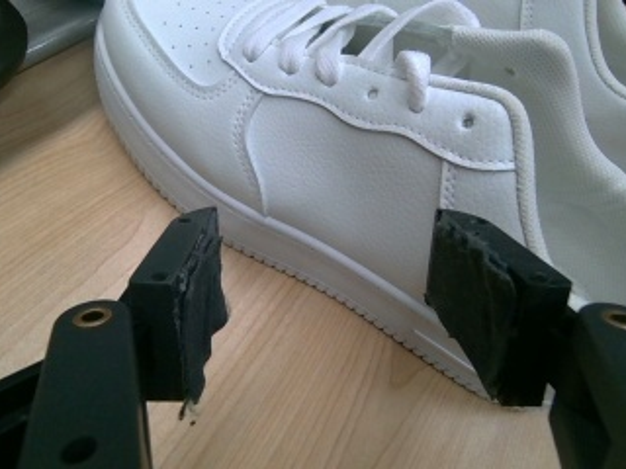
camera range to pixel (x=362, y=346):
185 millimetres
closer to viewer pixel (x=92, y=239) vs pixel (x=108, y=421):
Pixel (x=108, y=421)
pixel (x=470, y=432) distance from lens:
181 millimetres
